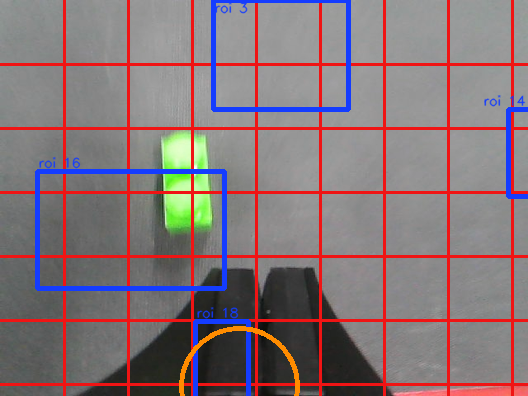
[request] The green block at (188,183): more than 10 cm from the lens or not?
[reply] Yes
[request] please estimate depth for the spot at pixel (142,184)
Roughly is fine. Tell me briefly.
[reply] About 32 cm.
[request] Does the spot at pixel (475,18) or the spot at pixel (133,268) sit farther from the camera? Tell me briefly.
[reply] The spot at pixel (475,18), I'd say.
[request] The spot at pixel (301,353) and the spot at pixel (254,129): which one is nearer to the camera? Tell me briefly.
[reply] The spot at pixel (301,353) is nearer.
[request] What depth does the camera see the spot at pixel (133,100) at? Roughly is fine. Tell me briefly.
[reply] It's about 33 cm away.
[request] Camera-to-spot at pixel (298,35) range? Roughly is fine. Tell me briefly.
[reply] Its depth is about 37 cm.
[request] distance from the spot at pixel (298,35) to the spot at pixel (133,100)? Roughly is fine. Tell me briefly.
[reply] Approximately 16 cm.
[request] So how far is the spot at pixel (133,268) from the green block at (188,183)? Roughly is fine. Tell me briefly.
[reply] The distance is about 8 cm.
